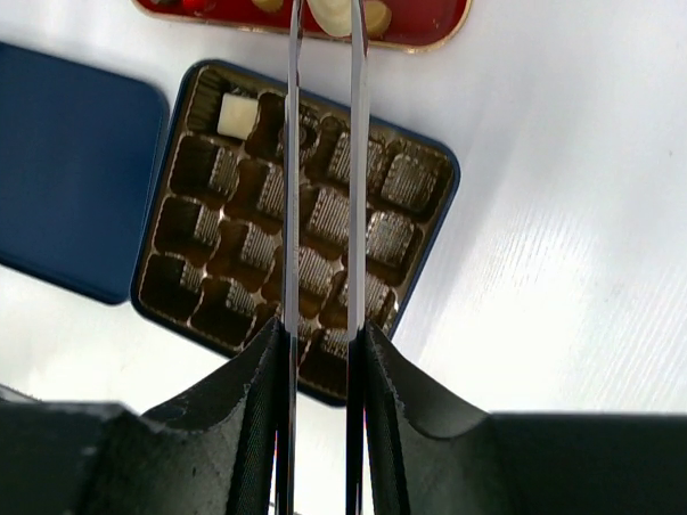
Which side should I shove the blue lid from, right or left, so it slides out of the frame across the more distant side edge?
left
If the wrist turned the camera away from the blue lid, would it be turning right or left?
right
